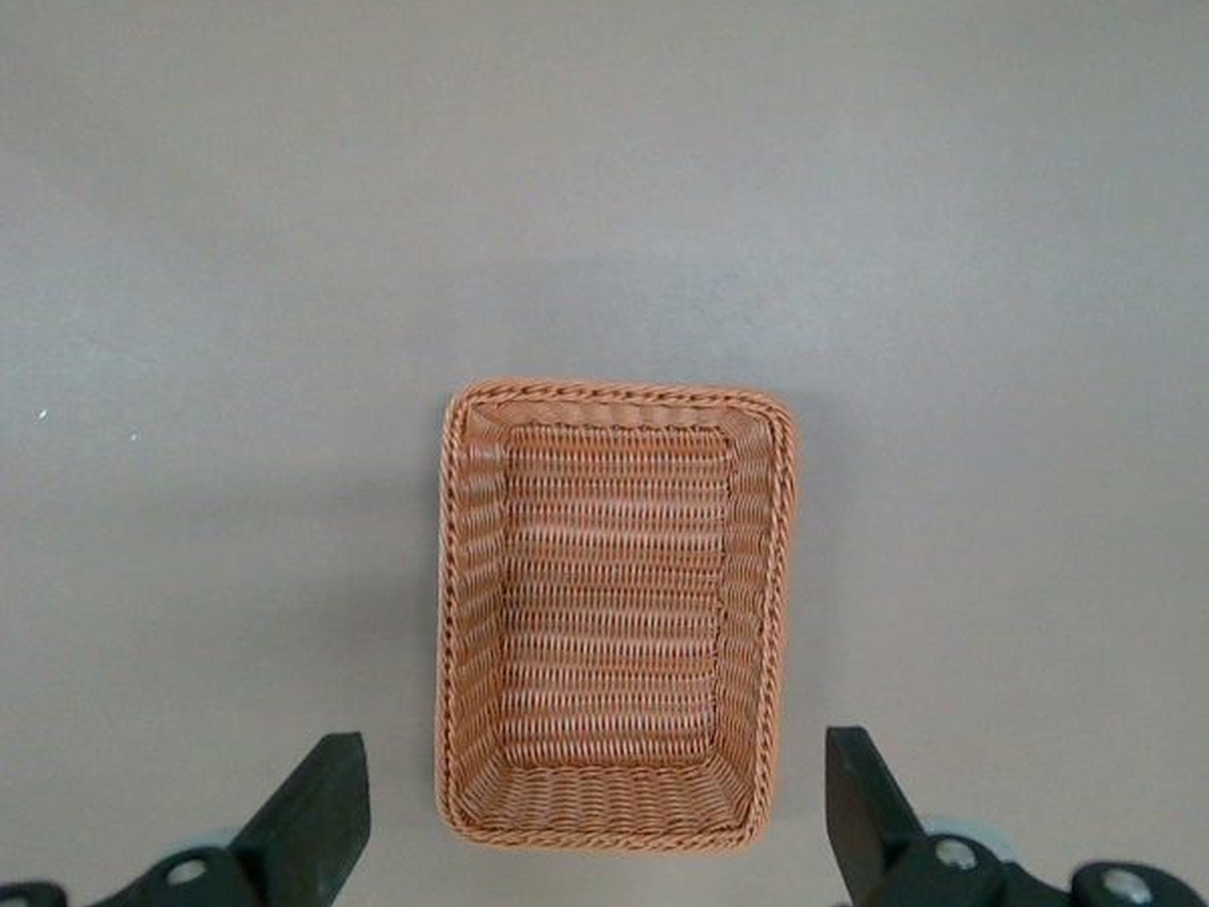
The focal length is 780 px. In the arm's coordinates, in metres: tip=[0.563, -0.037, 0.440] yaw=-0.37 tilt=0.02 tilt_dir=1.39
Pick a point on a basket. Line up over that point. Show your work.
Basket: pixel (618, 511)
Spot straight below the gripper: (631, 486)
Error right in the picture ≈ -0.011 m
Error up in the picture ≈ -0.019 m
Picture right, in the arm's axes = (cos(yaw), sin(yaw)) = (cos(-0.37), sin(-0.37)) = (0.932, -0.362)
Picture up, in the arm's axes = (-sin(yaw), cos(yaw)) = (0.362, 0.932)
Move = error right × picture right + error up × picture up = -0.011 × (0.932, -0.362) + (-0.019) × (0.362, 0.932) = (-0.017, -0.014) m
Goal = tip + move = (0.563, -0.037) + (-0.017, -0.014) = (0.546, -0.051) m
Length of the move = √((-0.017)² + (-0.014)²) = 0.022 m
Lined up before moving (within 0.02 m)? 0.022 ≥ 0.02, so no
